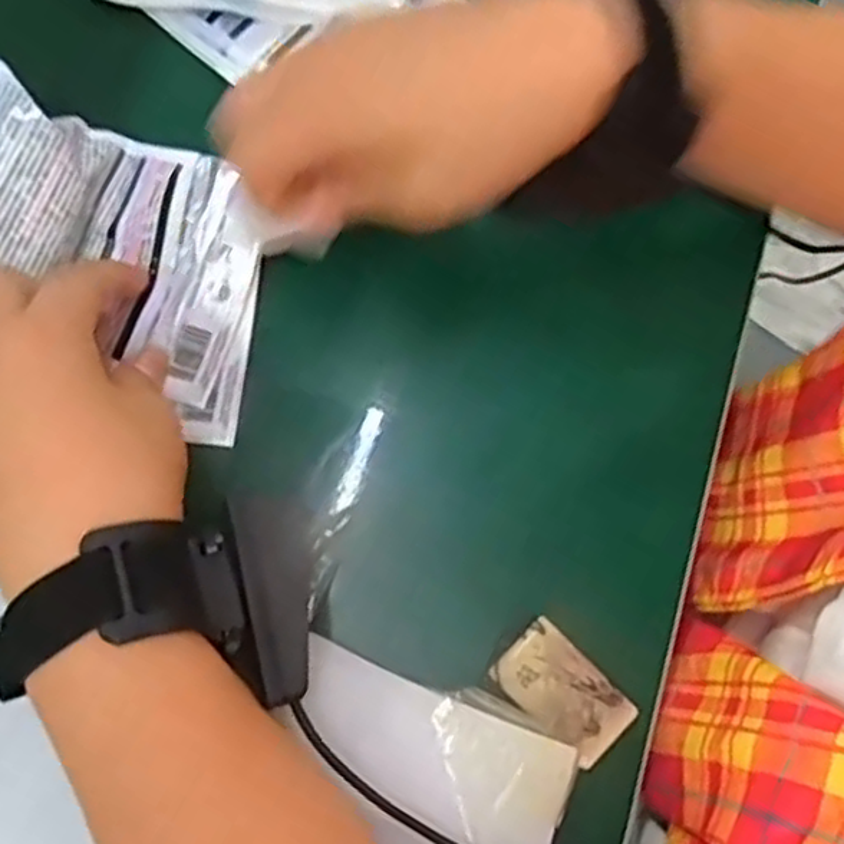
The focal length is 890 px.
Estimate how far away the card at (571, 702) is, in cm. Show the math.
Edges: (513, 642), (614, 743)
True span ≈ 5.3 cm
Span in pixels = √((614 − 513)² + (743 − 642)²) = 143 px
Distance = focal length × true span / span in pixels = 890 × 5.3 / 143 = 33.0 cm
